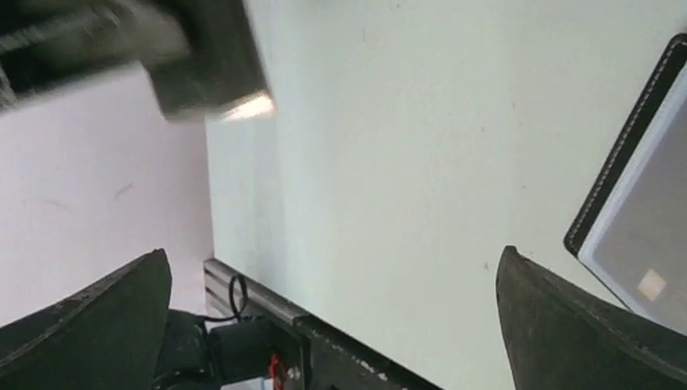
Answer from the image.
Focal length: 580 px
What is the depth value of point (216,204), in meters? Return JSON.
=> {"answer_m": 0.833}
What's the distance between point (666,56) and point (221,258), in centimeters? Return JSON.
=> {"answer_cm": 69.5}
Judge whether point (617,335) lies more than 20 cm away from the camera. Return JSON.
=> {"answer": false}
